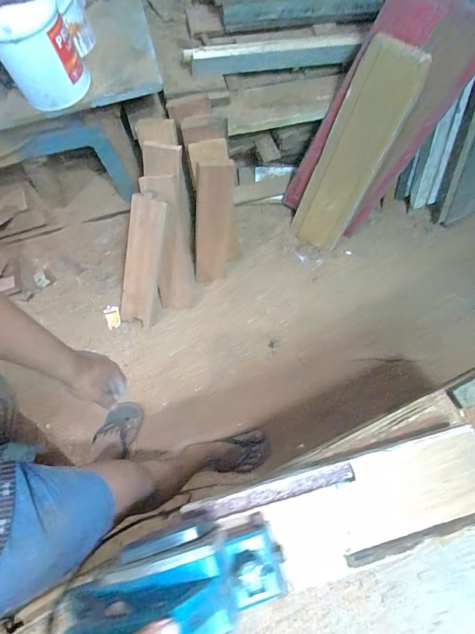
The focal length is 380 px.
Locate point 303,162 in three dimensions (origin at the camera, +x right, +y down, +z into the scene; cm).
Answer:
(22.9, -53.5, 130.8)

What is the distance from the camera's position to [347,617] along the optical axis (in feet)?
1.807

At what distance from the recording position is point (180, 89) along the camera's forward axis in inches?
42.75

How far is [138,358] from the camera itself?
4.337 feet

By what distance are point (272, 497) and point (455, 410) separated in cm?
35.0

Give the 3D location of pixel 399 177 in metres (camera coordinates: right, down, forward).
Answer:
(0.556, -0.476, 1.295)

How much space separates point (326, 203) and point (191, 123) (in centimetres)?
51.0

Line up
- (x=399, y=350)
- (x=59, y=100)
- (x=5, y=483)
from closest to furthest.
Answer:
(x=5, y=483)
(x=59, y=100)
(x=399, y=350)

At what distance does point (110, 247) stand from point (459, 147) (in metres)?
1.231

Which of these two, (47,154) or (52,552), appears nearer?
(52,552)

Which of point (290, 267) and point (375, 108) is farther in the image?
point (290, 267)

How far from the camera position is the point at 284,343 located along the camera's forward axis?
1309 mm

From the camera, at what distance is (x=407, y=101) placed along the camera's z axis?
3.426ft

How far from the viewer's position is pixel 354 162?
120.8cm

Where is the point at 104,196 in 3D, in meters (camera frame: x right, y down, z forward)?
(-0.495, -0.446, 1.405)

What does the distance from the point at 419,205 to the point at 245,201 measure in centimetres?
63.2

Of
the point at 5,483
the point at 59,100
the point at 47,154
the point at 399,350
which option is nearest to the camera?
the point at 5,483

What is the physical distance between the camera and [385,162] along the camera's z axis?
3.952 ft

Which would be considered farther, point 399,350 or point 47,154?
point 399,350

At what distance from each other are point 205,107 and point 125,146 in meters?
0.271

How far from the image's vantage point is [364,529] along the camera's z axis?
535 mm

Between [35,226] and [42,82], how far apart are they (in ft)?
1.825

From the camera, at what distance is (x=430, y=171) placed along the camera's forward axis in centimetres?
126.9
